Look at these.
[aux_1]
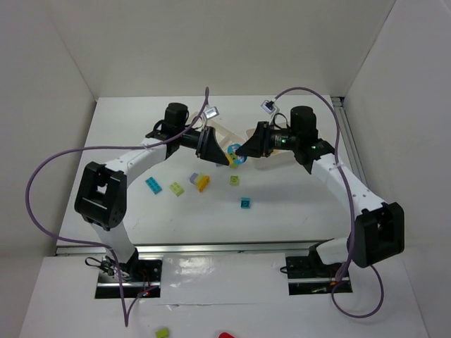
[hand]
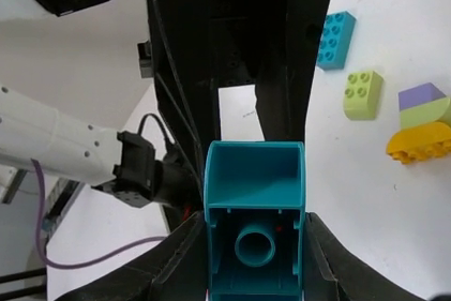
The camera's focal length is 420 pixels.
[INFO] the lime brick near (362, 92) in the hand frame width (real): 3.8 centimetres
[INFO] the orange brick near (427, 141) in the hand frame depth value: 35.8 centimetres
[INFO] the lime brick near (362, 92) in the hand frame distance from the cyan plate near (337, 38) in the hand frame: 8.9 centimetres
